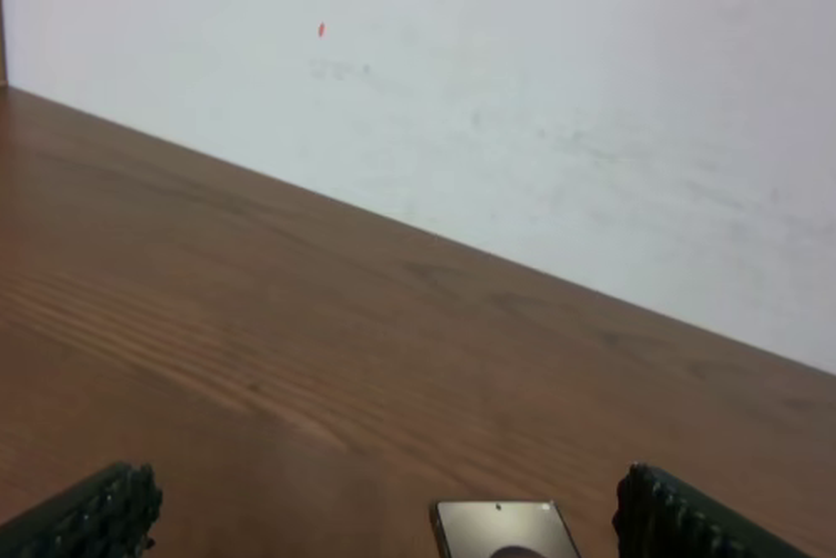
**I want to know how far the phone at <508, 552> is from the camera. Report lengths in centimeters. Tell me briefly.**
Roughly 28 cm from the viewpoint.

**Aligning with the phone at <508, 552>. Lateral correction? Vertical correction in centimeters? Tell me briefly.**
6 cm to the right and 17 cm down, then it's aligned.

